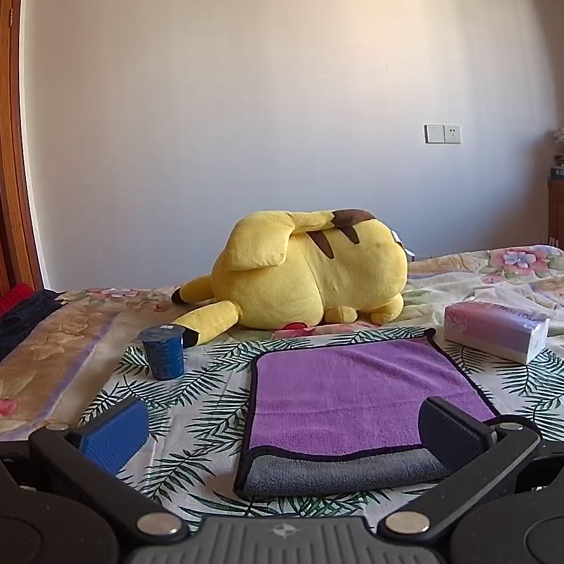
> Panning which way, left or right, would bring the blue cup through the centre of the view before it exits?
left
> A curtain drawn across the picture starting from the right side would cover which first, the yellow plush toy or the blue cup?
the yellow plush toy
> Tapping the pink tissue pack on its left edge sends it which way, toward the centre or away from the centre of the image?
away from the centre
> Which side of the pink tissue pack would I tap, left or right as seen in the image, to move it farther from the yellow plush toy?
left
> In a largest-first ranking, would it be wrong to place the pink tissue pack ahead of the yellow plush toy?
yes
